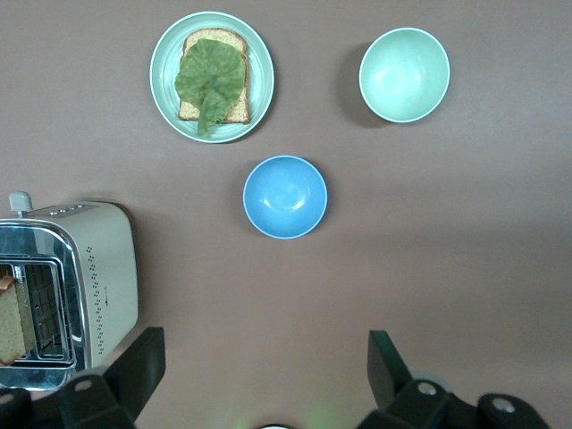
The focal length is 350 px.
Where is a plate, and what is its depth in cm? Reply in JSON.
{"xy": [167, 53], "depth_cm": 55.4}
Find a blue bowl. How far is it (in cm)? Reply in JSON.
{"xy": [284, 196], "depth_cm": 60.4}
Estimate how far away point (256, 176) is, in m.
0.57
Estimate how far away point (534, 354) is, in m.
0.66
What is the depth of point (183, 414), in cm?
70.3
